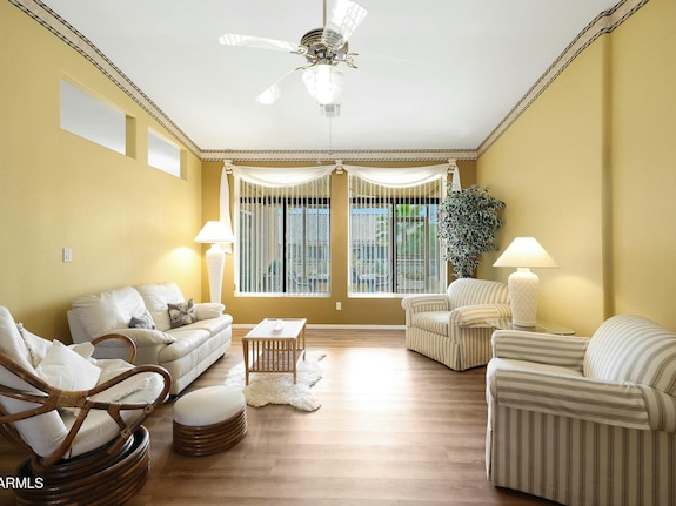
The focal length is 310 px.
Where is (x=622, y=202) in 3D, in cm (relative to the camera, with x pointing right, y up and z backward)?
(201, 36, -220)

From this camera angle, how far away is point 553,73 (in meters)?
2.83

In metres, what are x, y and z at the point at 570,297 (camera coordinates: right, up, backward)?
(2.00, -0.39, -2.67)

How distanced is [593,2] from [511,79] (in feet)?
2.91

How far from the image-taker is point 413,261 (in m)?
5.09

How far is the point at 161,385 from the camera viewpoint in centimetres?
177

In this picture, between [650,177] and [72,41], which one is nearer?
[650,177]

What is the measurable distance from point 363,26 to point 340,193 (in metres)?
2.81

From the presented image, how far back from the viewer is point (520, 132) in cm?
354

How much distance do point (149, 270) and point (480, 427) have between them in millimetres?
3677

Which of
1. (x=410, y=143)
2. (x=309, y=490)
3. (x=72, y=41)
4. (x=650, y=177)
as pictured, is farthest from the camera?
(x=410, y=143)

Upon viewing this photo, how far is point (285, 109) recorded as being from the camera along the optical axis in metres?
3.54

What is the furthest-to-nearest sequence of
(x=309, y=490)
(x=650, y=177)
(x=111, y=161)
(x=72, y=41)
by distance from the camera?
1. (x=111, y=161)
2. (x=72, y=41)
3. (x=650, y=177)
4. (x=309, y=490)

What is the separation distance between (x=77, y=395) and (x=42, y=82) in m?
2.32

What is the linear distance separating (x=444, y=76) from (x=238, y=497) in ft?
11.7

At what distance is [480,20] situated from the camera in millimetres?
2263

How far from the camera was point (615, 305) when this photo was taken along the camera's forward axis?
2.27 m

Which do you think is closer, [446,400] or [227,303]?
[446,400]

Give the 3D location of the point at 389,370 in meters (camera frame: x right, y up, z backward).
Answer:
(0.55, -1.24, -3.26)

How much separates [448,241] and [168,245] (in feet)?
12.5

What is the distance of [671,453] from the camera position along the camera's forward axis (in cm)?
136

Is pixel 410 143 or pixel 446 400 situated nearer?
pixel 446 400

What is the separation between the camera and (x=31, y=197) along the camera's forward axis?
7.13ft
